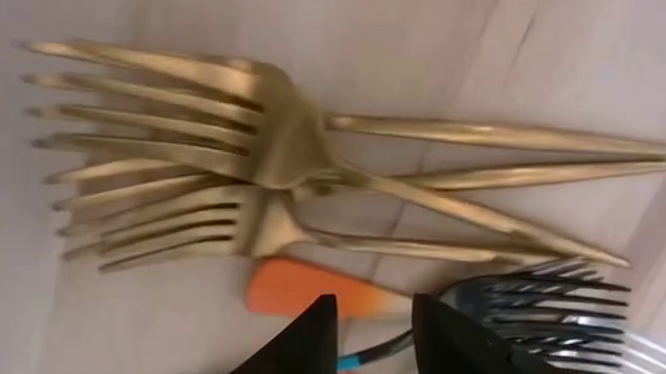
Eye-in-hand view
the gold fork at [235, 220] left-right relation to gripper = Left.
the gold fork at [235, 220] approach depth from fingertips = 19 mm.
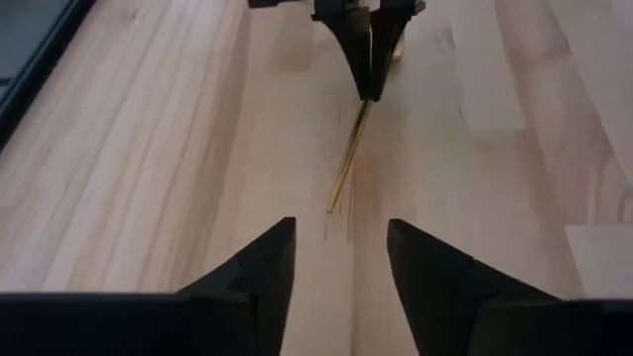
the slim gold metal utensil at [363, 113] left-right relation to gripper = Right.
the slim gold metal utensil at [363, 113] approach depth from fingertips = 188 mm.
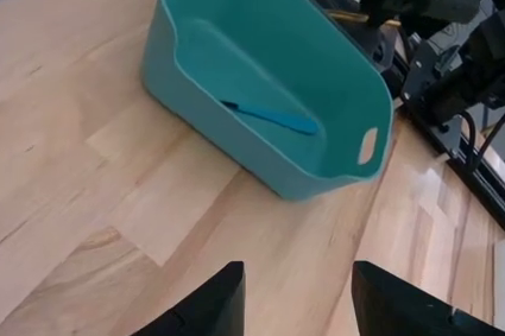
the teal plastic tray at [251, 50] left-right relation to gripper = Left.
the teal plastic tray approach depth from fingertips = 317 mm.
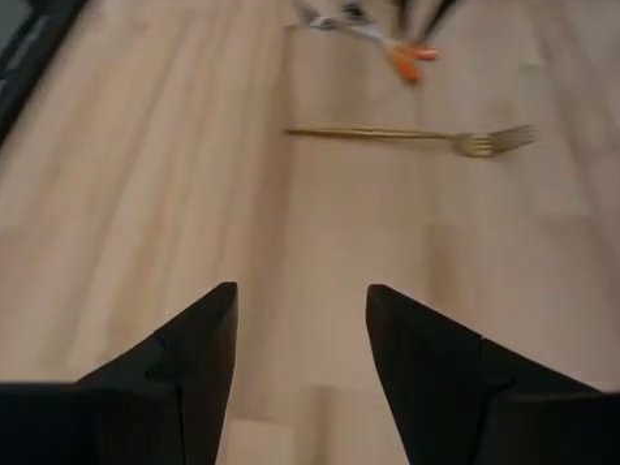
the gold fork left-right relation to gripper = Right.
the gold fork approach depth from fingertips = 289 mm.
